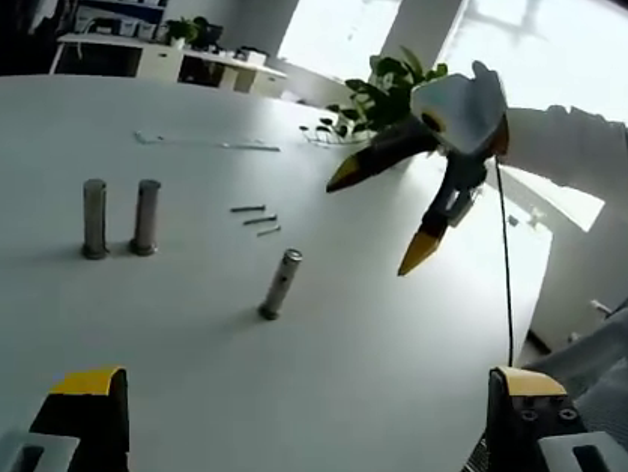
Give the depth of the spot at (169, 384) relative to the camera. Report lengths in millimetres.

About 170 mm.

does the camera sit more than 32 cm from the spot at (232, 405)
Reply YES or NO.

NO.

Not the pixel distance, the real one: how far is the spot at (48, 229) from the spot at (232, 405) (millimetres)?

About 227 mm.

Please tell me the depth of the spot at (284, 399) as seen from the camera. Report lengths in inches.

About 7.7 in.

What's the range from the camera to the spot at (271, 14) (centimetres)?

About 396.4 cm.

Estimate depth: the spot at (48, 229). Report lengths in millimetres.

About 218 mm.

